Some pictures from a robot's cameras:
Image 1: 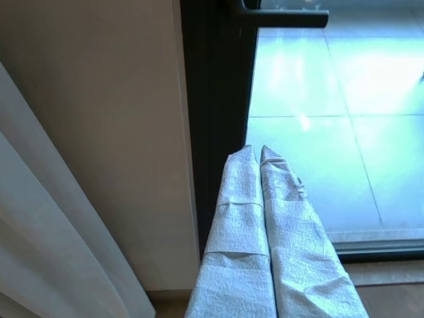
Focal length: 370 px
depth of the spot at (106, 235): 69 cm
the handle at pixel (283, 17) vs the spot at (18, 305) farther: the spot at (18, 305)
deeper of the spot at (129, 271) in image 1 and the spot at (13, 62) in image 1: the spot at (129, 271) in image 1
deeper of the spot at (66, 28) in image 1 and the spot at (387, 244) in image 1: the spot at (387, 244) in image 1
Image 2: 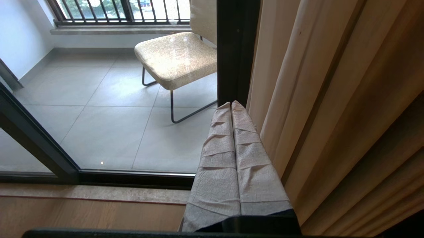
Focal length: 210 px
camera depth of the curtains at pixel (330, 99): 35 cm
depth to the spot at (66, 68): 211 cm
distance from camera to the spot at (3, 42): 178 cm
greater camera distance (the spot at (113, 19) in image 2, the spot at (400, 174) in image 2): the spot at (113, 19) in image 2
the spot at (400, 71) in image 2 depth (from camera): 31 cm
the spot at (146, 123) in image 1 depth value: 54 cm
